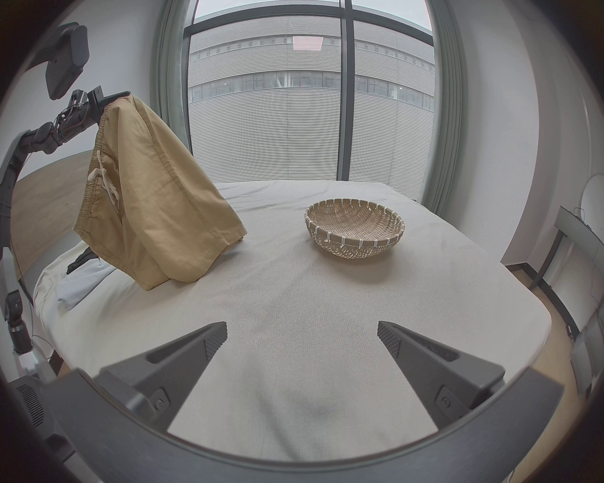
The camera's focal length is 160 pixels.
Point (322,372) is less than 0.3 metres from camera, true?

Yes.

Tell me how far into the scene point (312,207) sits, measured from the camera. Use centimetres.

About 49.2 centimetres.

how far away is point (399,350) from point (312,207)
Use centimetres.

About 45.4 centimetres.

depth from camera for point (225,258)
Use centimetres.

About 40.0 centimetres.

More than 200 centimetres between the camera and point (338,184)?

No.

